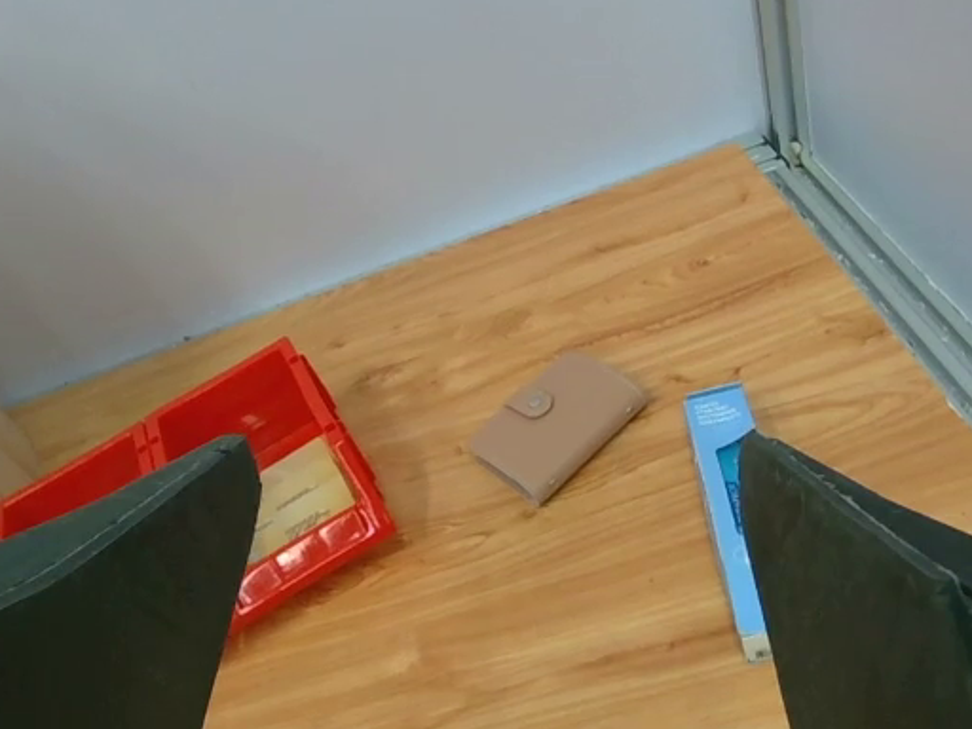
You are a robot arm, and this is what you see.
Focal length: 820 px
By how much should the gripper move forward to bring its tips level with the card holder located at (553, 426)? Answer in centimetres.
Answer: 23.6 cm
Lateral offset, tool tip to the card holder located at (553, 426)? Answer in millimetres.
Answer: 43 mm right
